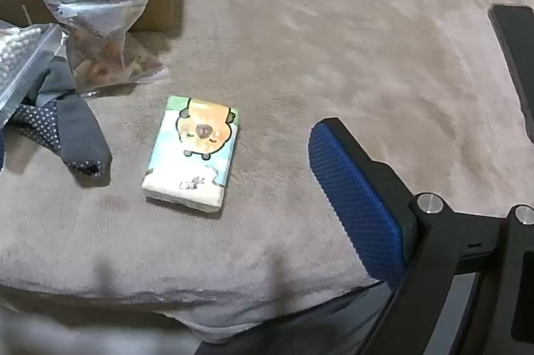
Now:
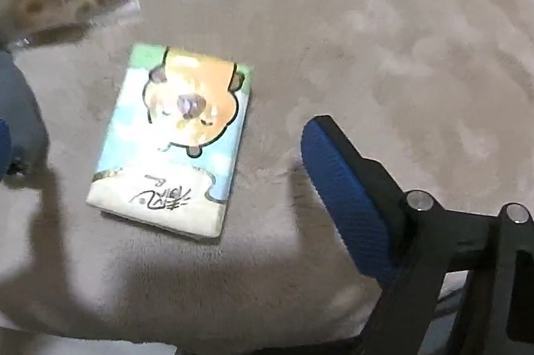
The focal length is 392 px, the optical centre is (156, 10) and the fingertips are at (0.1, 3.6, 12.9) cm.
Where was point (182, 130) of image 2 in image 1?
[199, 144]
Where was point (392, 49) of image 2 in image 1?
[335, 99]
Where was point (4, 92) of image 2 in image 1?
[85, 124]
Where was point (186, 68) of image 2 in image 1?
[200, 109]
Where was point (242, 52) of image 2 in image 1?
[233, 101]
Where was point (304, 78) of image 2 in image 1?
[271, 117]
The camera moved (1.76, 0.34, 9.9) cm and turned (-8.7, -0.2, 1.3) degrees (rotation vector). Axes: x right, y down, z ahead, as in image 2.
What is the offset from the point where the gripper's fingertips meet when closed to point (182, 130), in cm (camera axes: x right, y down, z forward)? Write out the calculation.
Match in image 1: (199, 144)
Lens distortion: too large to triangulate
Depth by eye ≈ 12.7 cm
Right of the camera = (x − centre x) × depth ÷ focal length = (182 − 156) × 12.7 ÷ 392 = 0.8 cm
Down from the camera = (y − centre y) × depth ÷ focal length = (130 − 10) × 12.7 ÷ 392 = 3.9 cm
Offset = (right, down, depth) − fingertips = (0.8, 3.9, 12.7) − (0.1, 3.6, 12.9) = (0.7, 0.3, -0.2) cm
Between the fingers? yes
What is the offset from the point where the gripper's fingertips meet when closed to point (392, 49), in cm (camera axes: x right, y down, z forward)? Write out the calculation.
Match in image 1: (335, 99)
Lens distortion: too large to triangulate
Depth by eye ≈ 16.0 cm
Right of the camera ≈ 11.2 cm
Down from the camera ≈ 1.8 cm
Offset = (right, down, depth) − fingertips = (11.2, 1.8, 16.0) − (0.1, 3.6, 12.9) = (11.1, -1.8, 3.1) cm
Between the fingers? no
